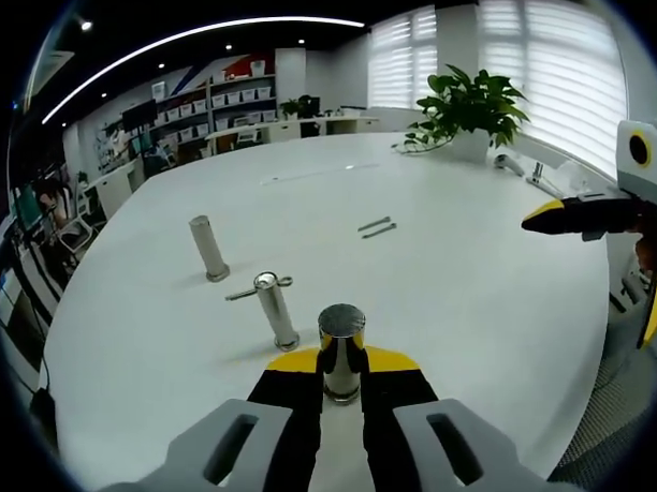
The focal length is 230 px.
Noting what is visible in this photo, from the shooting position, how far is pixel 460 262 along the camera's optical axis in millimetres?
219

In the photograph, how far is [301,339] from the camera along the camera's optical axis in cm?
15.7

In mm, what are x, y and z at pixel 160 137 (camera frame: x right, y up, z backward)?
(-3584, 2299, -3444)

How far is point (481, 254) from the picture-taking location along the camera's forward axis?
0.748ft

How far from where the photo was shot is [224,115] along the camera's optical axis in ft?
12.743

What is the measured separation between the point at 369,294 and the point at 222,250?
181mm

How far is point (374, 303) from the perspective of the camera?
18.2cm

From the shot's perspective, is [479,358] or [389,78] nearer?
[479,358]

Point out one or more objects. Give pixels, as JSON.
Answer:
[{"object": "cotter pin", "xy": [249, 292]}]

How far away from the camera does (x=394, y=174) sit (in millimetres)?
474

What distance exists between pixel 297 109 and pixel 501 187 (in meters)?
3.144

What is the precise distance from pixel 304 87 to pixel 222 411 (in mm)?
5664

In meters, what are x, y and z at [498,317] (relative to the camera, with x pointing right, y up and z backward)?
(0.149, -0.063, -0.153)

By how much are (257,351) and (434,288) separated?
16.0 centimetres

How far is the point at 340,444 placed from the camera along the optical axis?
0.092m

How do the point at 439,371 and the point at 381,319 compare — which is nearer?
the point at 439,371

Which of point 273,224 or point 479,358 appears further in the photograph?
point 273,224

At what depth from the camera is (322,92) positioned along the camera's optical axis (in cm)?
454.0
